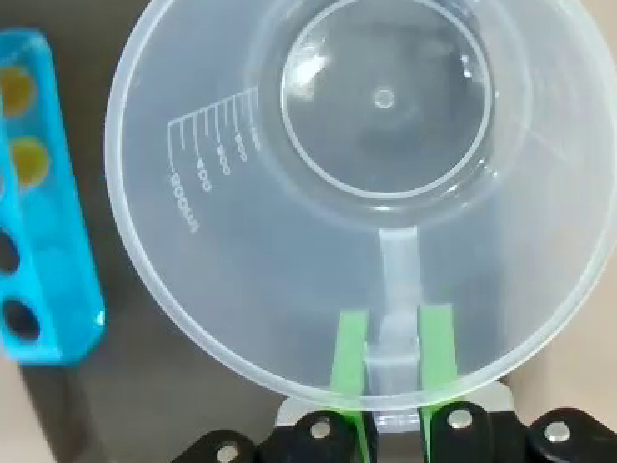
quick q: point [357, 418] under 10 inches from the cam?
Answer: yep
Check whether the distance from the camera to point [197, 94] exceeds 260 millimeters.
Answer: nope
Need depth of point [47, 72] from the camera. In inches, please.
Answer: ~12 inches
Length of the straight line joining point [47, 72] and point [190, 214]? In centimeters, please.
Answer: ~22 centimeters
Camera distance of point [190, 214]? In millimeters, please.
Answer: ~131 millimeters
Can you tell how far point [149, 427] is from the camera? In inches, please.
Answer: ~15 inches
